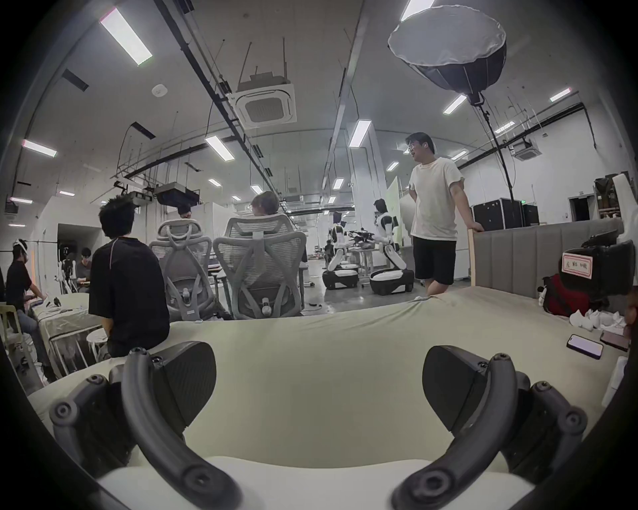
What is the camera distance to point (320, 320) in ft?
2.912

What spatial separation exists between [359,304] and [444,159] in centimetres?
202.8

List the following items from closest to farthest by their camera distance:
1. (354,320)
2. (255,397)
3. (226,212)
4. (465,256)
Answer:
(255,397) < (354,320) < (465,256) < (226,212)

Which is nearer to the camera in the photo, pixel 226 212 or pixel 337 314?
pixel 337 314

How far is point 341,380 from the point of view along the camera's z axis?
1.383 feet

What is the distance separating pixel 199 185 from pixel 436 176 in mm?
7951

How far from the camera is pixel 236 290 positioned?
1.053 metres

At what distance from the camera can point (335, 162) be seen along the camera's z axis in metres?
6.659

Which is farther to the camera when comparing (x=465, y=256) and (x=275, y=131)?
(x=275, y=131)

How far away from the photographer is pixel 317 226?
764.9cm

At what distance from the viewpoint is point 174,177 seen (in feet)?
17.612

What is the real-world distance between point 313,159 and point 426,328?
24.648 feet

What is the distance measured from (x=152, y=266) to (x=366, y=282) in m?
3.599

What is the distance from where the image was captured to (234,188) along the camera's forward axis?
23.634 feet

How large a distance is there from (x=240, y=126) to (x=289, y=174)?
414.5 centimetres

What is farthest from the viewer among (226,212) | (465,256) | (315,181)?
(315,181)

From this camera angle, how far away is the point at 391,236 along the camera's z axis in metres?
2.788

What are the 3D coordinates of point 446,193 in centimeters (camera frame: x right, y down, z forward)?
(95.7, -46.1, 117.6)

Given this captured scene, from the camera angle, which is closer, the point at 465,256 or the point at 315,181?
the point at 465,256

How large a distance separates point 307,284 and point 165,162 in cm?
695.6

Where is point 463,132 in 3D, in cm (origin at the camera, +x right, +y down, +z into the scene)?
(550.7, -471.2, 484.5)

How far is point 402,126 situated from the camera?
525.8cm

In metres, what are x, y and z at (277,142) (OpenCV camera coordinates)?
(-1.482, -4.018, 5.907)
